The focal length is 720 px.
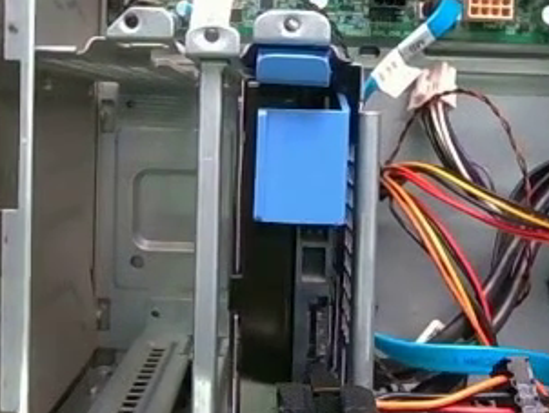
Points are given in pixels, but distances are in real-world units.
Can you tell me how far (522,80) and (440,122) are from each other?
0.05 meters

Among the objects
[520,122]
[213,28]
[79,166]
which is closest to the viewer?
[213,28]

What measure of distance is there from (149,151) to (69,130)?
2.06 inches

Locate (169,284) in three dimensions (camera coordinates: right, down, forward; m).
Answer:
(-0.046, 0.034, 0.323)

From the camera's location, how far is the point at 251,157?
0.17m

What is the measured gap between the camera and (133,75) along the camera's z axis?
269 mm

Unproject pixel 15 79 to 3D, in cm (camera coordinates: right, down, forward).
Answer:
(-5.6, -2.8, 15.4)

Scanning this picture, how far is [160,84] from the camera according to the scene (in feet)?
1.00

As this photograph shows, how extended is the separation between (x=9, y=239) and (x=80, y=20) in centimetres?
14.2

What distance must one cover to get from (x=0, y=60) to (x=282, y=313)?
0.277 feet

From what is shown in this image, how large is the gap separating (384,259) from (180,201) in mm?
93

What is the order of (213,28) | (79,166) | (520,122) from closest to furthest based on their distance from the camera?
(213,28)
(79,166)
(520,122)

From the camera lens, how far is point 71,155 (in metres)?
0.27

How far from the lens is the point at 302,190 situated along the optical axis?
0.537 feet

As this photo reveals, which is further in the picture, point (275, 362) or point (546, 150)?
point (546, 150)

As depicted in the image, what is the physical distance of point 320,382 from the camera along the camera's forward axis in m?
0.17

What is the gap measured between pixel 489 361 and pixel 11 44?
153 mm

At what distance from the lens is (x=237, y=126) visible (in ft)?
0.56

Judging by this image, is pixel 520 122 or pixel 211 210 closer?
pixel 211 210

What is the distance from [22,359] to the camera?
0.523ft

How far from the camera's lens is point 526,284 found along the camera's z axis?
0.26 m

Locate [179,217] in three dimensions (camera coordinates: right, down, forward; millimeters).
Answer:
(-42, 4, 320)

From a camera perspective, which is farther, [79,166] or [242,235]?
[79,166]
